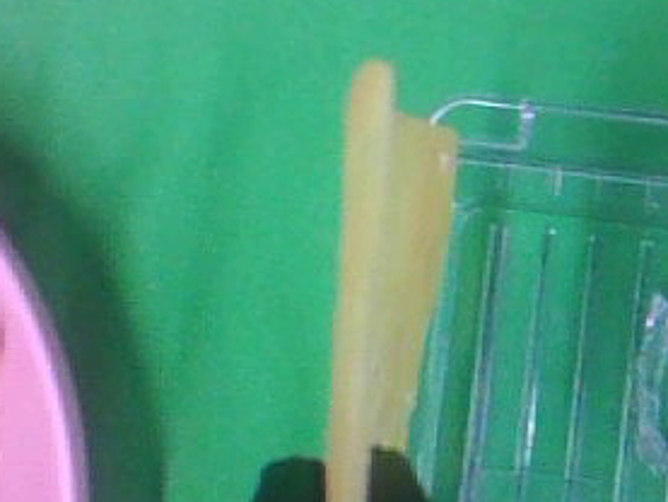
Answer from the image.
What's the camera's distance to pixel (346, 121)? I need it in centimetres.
roughly 28.3 cm

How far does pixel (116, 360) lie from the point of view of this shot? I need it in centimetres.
roughly 29.2 cm

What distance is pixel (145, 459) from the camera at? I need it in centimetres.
roughly 29.0 cm

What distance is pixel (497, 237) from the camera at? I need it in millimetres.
roughly 280 mm

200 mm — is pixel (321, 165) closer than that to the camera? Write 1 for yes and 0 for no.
0

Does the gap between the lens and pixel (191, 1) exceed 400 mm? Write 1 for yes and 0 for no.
0

